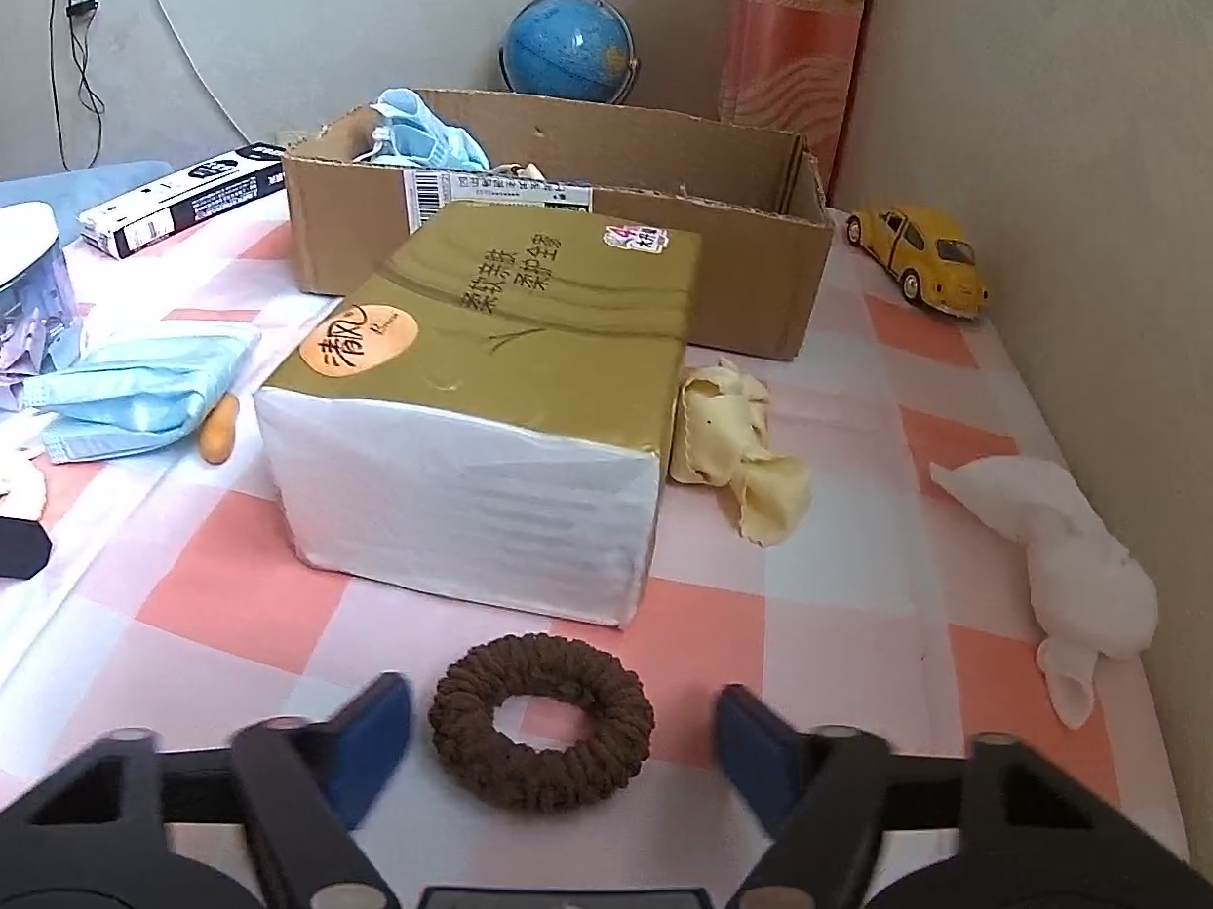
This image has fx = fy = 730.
> Regardless of apparent size in the photo, which is smaller, the box at 468,435 or the brown scrunchie?
brown scrunchie
> Starting from the brown scrunchie, which way in the image do you go to reach the box at 468,435: up or down?
up
> Assuming the camera doesn't move, which way should the blue mask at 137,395 be pushed sideways so it sits in the horizontal centre of the image?
right
> Relative to the brown scrunchie, is the beige cloth at 723,403 farther from or closer to the camera?
farther
> Compared with the blue mask, is the box at 468,435 on the right or the left in the picture?
right
